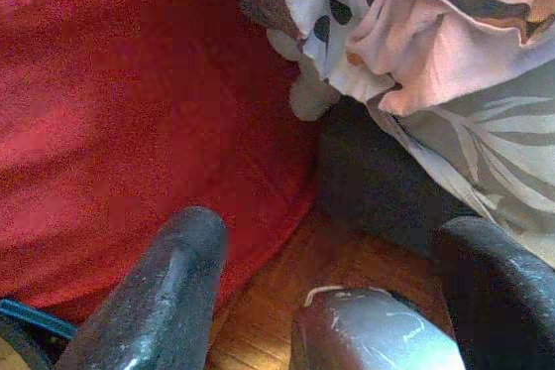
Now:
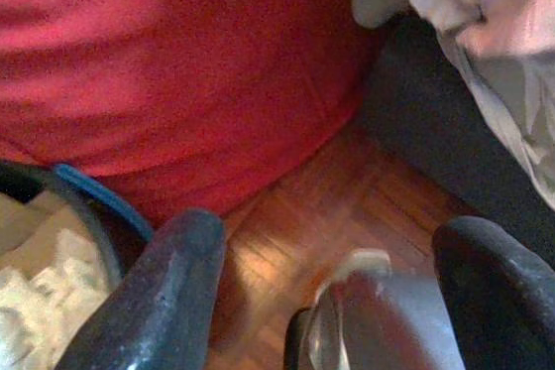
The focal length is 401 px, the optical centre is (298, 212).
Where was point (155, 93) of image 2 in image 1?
[100, 208]
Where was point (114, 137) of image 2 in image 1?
[61, 258]
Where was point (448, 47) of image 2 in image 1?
[381, 120]
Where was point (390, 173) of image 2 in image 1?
[363, 251]
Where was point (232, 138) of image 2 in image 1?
hidden
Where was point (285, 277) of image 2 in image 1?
out of view
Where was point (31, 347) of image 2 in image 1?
out of view
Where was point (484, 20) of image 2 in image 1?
[399, 86]
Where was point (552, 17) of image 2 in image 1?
[453, 68]
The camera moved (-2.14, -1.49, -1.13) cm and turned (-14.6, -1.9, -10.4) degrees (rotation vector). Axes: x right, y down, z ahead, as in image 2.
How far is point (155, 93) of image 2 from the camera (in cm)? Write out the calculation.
Match in image 1: (100, 208)
Lens distortion: small
Without the rotation = (100, 208) rotated by (14.6, 1.9, 10.4) degrees = (121, 68)
Disparity in x = 121 - 155 = -34 px
Pixels from centre = 121 - 298 = -177 px
Depth = (focal length × move right - pixels from centre × move ahead) / disparity = (401 × (-2.14) - (-177) × (-1.13)) / (-34) = (-858.14 - 200.01) / (-34) = -1058.15 / (-34) = 31.1 cm
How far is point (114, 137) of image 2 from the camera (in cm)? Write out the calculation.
Match in image 1: (61, 258)
Lens distortion: small
Without the rotation = (61, 258) rotated by (14.6, 1.9, 10.4) degrees = (80, 113)
Disparity in x = 80 - 114 = -34 px
Pixels from centre = 80 - 298 = -218 px
Depth = (focal length × move right - pixels from centre × move ahead) / disparity = (401 × (-2.14) - (-218) × (-1.13)) / (-34) = (-858.14 - 246.34) / (-34) = -1104.48 / (-34) = 32.5 cm
